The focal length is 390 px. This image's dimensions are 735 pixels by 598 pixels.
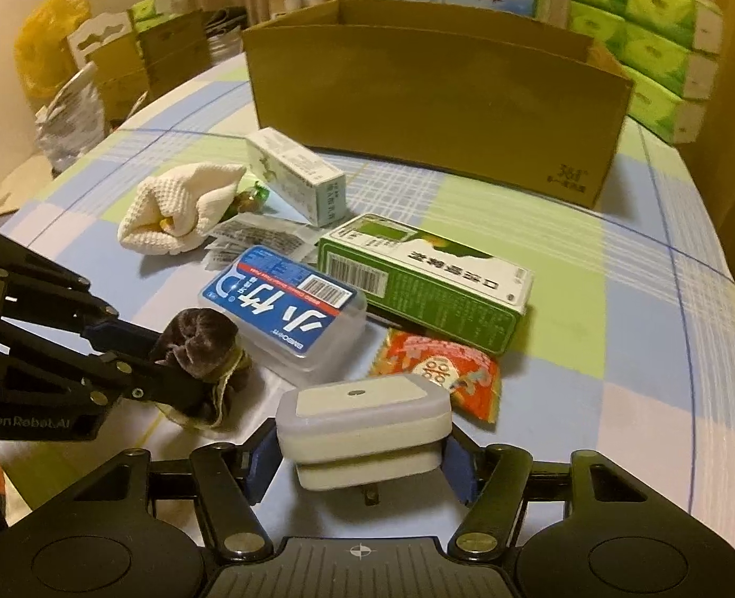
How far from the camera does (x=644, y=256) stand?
0.907 feet

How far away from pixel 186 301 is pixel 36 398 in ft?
0.527

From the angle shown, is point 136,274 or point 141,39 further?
point 141,39

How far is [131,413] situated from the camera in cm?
18.9

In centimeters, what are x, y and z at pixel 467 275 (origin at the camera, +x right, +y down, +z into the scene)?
(5.2, -1.2, 20.1)

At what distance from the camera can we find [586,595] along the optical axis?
0.124 ft

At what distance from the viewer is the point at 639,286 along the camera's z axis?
0.830 ft

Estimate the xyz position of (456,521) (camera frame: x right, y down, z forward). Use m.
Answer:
(0.041, 0.099, 0.156)

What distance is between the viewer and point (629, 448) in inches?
6.77

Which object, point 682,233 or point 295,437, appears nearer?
point 295,437

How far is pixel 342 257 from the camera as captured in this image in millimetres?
216

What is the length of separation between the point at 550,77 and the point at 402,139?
0.467 ft

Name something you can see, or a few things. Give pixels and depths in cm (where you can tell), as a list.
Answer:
- green carton (429, 279): 19.8 cm
- white plug-in night light (363, 412): 11.4 cm
- red snack packet (440, 369)

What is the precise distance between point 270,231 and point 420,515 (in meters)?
0.189

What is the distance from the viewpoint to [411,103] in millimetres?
303

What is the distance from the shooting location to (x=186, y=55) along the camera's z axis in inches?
43.72

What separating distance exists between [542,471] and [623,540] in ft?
0.118

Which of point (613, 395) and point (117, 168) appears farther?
point (117, 168)
